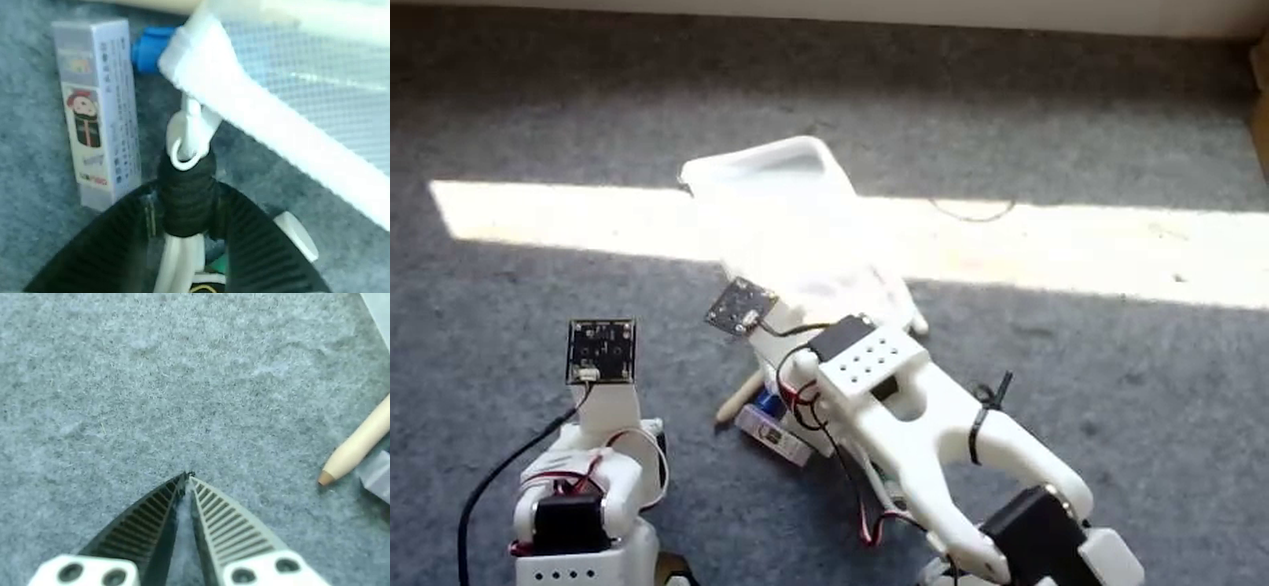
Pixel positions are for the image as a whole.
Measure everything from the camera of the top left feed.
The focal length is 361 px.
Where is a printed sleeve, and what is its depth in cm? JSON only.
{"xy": [97, 112], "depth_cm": 10.7}
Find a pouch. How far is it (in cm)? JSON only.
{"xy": [338, 59], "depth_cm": 10.9}
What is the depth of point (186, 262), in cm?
11.3
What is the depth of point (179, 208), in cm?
10.9
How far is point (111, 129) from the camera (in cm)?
11.0
